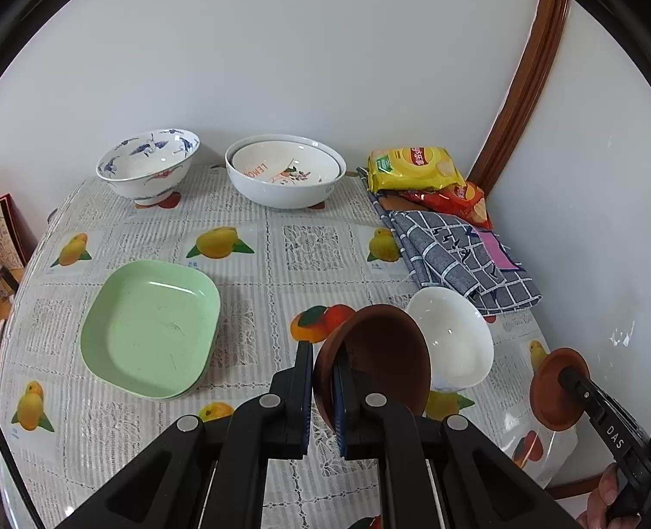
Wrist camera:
Prompt: Tell me how far into the scene the point at (107, 335) sits, measured from the camera.
Response: ~19.8cm

Prompt: Depth reading at the point at (382, 118)?
Response: ~49.0cm

Prompt: Work out how far the point at (156, 107) is from the camera's viewpoint.
Response: ~35.4cm

Prompt: Compute the depth of the point at (236, 120) in camera coordinates.
Response: ~42.7cm

Prompt: Report the depth value at the point at (361, 198).
Response: ~48.5cm

Prompt: Tell me how far it is between the point at (236, 120) and the point at (382, 118).
Response: ~29.5cm

Prompt: How much extra distance from the camera does the point at (136, 252) have compared with the point at (186, 269)?
Response: ~3.8cm

